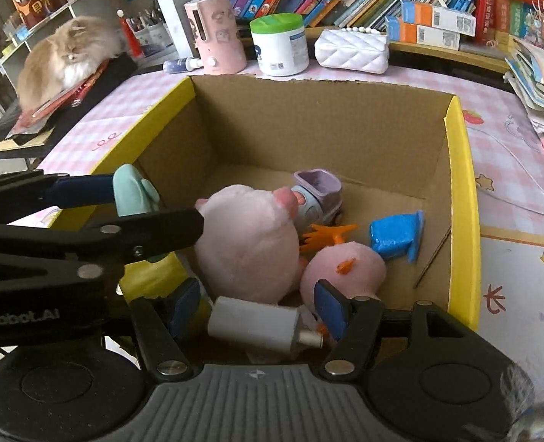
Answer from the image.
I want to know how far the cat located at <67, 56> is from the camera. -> The camera depth at the cat located at <67, 56> is 50.1 cm.
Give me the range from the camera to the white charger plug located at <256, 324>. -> In this image, the depth of the white charger plug located at <256, 324> is roughly 13.0 cm.
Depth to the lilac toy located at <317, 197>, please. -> Seen from the camera, the lilac toy located at <317, 197> lies at a depth of 23.3 cm.
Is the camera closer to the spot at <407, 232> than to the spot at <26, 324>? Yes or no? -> No.
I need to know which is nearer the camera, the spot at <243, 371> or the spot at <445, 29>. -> Of the spot at <243, 371> and the spot at <445, 29>, the camera is closer to the spot at <243, 371>.
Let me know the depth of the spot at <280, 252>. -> The distance between the lens and the spot at <280, 252> is 18.6 cm.
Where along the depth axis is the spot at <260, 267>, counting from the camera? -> Seen from the camera, the spot at <260, 267> lies at a depth of 18.0 cm.
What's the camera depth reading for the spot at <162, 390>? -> The camera is separated from the spot at <162, 390> by 4.7 cm.
